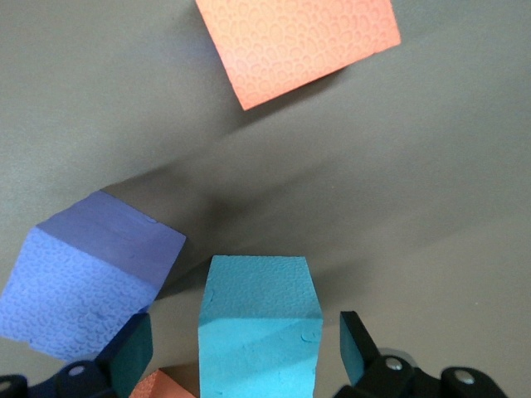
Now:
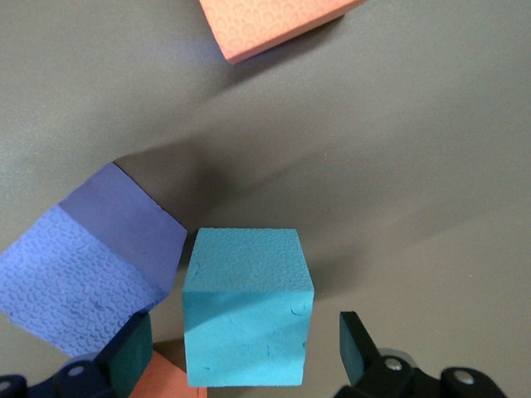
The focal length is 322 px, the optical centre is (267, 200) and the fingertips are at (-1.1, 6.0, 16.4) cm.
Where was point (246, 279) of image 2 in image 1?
[259, 306]
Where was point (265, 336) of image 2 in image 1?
[276, 362]
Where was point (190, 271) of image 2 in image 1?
[205, 298]
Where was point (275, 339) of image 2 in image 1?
[285, 365]
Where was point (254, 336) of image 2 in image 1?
[265, 362]
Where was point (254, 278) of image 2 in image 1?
[266, 305]
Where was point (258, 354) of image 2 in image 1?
[269, 380]
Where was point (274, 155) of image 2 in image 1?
[281, 183]
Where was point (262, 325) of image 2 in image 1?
[274, 351]
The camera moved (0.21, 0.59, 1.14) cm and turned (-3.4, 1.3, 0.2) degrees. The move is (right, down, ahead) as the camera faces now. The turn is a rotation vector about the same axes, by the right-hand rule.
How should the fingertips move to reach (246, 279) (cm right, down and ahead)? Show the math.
Same point in image 1: (259, 306)
Lens distortion: small
With the camera's turn undone = (259, 306) rotated by (3.4, -1.3, -0.2) degrees = (252, 285)
Parallax in x = 252 - 246 = 6 px, too small to triangulate
Estimated depth ≈ 14.8 cm
Right of the camera = (x - centre x) · depth / focal length = (246 - 267) · 14.8 / 322 = -1.0 cm
Down from the camera = (y - centre y) · depth / focal length = (279 - 200) · 14.8 / 322 = 3.6 cm
Offset = (right, down, depth) - fingertips = (-1.0, 3.6, 14.8) - (-1.1, 6.0, 16.4) = (0.1, -2.4, -1.6) cm
Between the fingers? no
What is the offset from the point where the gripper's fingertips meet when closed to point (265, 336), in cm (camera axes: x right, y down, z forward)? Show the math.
Same point in image 1: (276, 362)
Lens distortion: small
With the camera's turn undone = (276, 362) rotated by (3.4, -1.3, -0.2) degrees = (269, 339)
Parallax in x = 269 - 265 = 4 px, too small to triangulate
Estimated depth ≈ 14.9 cm
Right of the camera = (x - centre x) · depth / focal length = (265 - 267) · 14.9 / 322 = -0.1 cm
Down from the camera = (y - centre y) · depth / focal length = (336 - 200) · 14.9 / 322 = 6.3 cm
Offset = (right, down, depth) - fingertips = (-0.1, 6.3, 14.9) - (-1.1, 6.0, 16.4) = (1.0, 0.3, -1.5) cm
Between the fingers? yes
